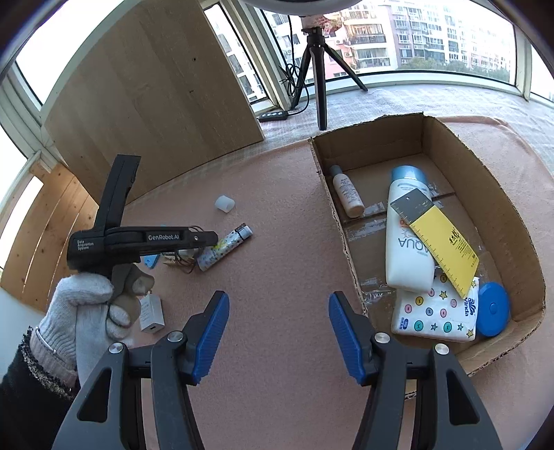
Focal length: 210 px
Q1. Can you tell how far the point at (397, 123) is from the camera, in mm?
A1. Roughly 203 millimetres.

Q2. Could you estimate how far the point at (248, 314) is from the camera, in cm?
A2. Roughly 22 centimetres.

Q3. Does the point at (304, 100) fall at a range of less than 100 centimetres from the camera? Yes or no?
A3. Yes.

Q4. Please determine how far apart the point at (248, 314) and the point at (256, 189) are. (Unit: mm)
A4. Roughly 178 millimetres.

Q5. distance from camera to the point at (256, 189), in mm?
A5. Roughly 307 millimetres.

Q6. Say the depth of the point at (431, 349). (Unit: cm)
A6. Roughly 6 centimetres.

